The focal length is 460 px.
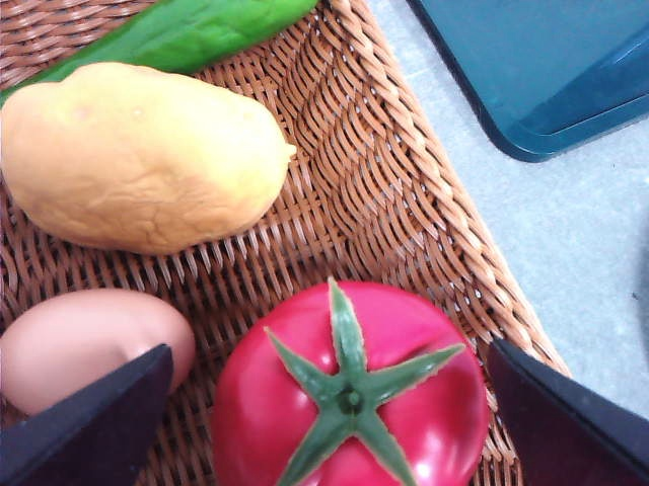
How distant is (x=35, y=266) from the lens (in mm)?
184

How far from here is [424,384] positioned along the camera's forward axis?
0.408 feet

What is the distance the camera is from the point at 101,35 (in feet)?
0.644

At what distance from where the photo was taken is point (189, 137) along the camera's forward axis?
0.486 feet

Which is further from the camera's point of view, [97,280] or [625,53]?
[625,53]

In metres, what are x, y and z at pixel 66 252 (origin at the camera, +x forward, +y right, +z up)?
(0.189, -0.108, -0.004)

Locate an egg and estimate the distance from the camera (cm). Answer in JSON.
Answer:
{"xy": [86, 339], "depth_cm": 14.3}

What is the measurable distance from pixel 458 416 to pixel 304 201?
0.117 m

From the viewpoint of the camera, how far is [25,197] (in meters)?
0.149

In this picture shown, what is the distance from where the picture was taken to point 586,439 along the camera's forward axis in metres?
0.082

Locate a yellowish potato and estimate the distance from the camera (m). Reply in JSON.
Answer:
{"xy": [142, 156], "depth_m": 0.144}

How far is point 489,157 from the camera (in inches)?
9.53

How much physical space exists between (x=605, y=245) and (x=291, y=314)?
18.4 centimetres

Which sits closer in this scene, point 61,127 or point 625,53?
point 61,127

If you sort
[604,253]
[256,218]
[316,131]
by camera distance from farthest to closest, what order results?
[604,253], [316,131], [256,218]

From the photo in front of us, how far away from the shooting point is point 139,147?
144mm

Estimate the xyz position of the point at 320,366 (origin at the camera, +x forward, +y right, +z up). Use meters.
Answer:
(0.123, -0.003, -0.033)

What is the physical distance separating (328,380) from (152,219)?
7.8 cm

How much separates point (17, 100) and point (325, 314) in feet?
0.397
